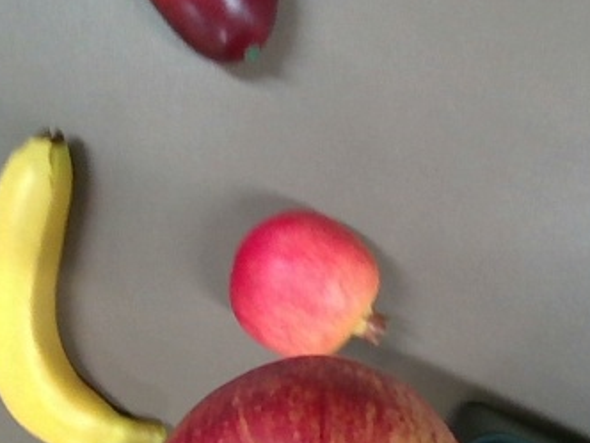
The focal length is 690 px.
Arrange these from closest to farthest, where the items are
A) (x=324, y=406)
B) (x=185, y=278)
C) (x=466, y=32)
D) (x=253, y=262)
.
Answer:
1. (x=324, y=406)
2. (x=253, y=262)
3. (x=466, y=32)
4. (x=185, y=278)

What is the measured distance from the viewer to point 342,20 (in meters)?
0.387

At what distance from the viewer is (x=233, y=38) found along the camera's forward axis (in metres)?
0.353

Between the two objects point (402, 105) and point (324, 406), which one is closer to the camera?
point (324, 406)

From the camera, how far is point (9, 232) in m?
0.386

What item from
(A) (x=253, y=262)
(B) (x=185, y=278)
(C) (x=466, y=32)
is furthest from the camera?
(B) (x=185, y=278)

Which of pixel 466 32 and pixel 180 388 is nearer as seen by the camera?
pixel 466 32

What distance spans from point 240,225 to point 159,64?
10.0 cm

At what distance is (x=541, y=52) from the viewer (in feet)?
1.236

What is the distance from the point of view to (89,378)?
16.90 inches

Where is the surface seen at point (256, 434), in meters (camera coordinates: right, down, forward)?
(-0.007, 0.041, 0.129)

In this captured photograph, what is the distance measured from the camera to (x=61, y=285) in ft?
1.393

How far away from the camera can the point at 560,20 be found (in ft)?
1.226

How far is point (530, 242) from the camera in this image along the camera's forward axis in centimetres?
38.8

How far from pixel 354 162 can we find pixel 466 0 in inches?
4.21

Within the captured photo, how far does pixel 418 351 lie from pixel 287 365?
0.894 ft

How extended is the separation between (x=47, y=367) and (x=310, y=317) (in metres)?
0.165

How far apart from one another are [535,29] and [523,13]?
0.036 feet

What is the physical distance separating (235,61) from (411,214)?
0.128m

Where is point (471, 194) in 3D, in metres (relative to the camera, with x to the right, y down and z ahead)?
(0.101, -0.015, 0.389)

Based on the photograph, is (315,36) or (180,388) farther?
(180,388)

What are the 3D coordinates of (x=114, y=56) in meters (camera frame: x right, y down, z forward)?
(-0.100, -0.092, 0.405)

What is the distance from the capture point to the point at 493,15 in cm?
37.8
